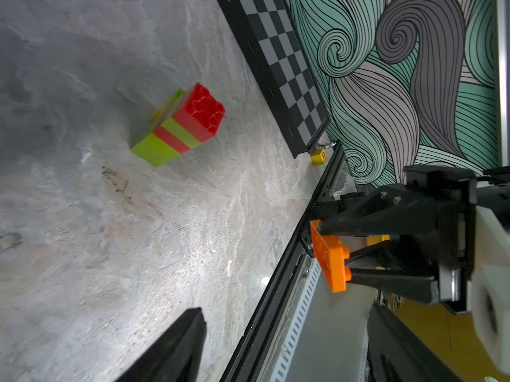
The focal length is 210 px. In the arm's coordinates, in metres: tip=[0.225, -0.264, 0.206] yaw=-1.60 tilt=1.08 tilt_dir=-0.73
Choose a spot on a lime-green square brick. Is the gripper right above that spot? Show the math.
Lime-green square brick: at (150, 149)
Spot straight below the gripper: (132, 284)
Error right in the picture: about -0.015 m, ignoring height (the point only appears right of the landing spot because of the viewpoint)
Error up in the picture: about 0.126 m
Picture right, in the arm's axes = (cos(yaw), sin(yaw)) = (cos(-1.60), sin(-1.60)) = (-0.029, -1.000)
Picture up, in the arm's axes = (-sin(yaw), cos(yaw)) = (1.000, -0.029)
Move = error right * picture right + error up * picture up = -0.015 * (-0.029, -1.000) + 0.126 * (1.000, -0.029) = (0.126, 0.011) m
Target = tip + move = (0.225, -0.264) + (0.126, 0.011) = (0.351, -0.253) m
Length of the move = sqrt(0.126^2 + 0.011^2) = 0.126 m
Lined up (within 0.02 m)? 0.126 >= 0.02, so no
